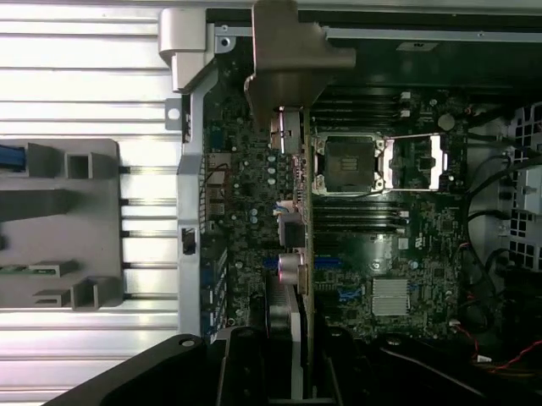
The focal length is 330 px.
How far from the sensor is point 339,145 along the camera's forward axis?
1.275 feet

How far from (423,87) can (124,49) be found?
35.9 centimetres

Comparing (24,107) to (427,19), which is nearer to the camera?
(427,19)

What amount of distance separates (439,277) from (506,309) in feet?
0.235

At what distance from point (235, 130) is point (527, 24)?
27.4 centimetres

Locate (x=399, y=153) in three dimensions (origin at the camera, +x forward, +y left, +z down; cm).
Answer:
(39.3, -15.2, -6.3)

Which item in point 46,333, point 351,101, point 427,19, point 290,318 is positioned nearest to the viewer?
point 290,318

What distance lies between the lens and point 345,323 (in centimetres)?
40.5

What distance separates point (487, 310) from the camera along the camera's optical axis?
0.395 meters

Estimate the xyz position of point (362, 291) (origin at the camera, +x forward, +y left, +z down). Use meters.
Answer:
(0.401, -0.111, 0.102)

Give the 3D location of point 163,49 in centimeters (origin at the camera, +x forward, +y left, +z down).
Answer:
(24.1, 7.8, -11.5)

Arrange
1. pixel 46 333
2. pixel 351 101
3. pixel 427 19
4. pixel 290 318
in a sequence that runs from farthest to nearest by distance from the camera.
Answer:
1. pixel 46 333
2. pixel 351 101
3. pixel 427 19
4. pixel 290 318

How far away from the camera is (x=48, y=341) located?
421 millimetres

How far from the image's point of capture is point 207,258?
0.289 m

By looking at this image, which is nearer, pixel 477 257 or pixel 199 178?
pixel 199 178

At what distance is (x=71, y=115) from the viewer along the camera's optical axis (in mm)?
405

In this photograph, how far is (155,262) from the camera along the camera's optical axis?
0.418m

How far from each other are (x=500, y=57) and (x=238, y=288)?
348mm

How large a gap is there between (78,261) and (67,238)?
0.031m

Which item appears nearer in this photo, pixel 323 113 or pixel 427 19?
pixel 427 19

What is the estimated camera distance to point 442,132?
0.391 meters

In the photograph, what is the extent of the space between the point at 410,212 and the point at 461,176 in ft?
0.243

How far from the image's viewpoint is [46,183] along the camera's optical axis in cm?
40.3
